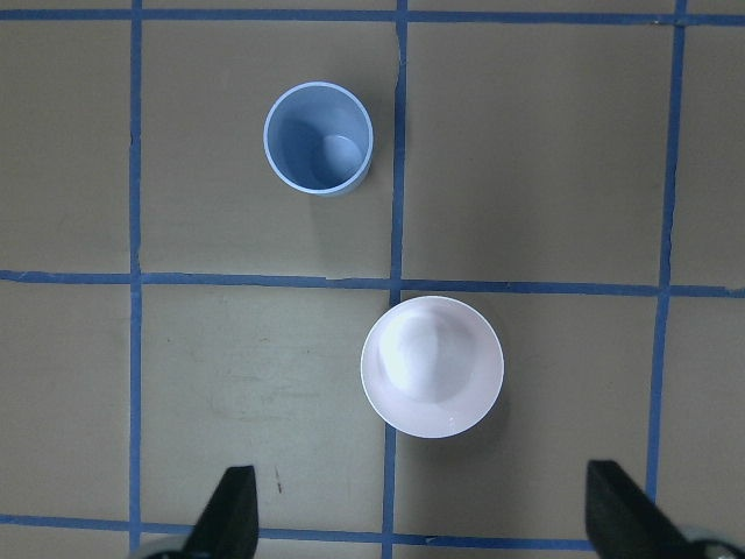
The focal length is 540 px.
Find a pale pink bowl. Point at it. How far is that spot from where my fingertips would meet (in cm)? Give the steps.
Where the fingertips would meet: pixel (417, 475), depth ≈ 16.0 cm
Pale pink bowl: pixel (432, 367), depth ≈ 48.2 cm
Ahead = object depth − fingertip depth = 48.2 − 16.0 = 32.2 cm
Right of the fingertips ≈ 3.8 cm
Down from the fingertips ≈ 1.9 cm
Distance = √(ahead² + right² + down²) = √(32.2² + 3.8² + 1.9²) = 32.5 cm
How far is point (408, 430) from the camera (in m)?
0.446
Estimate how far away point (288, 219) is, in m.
0.484
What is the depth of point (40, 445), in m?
0.503
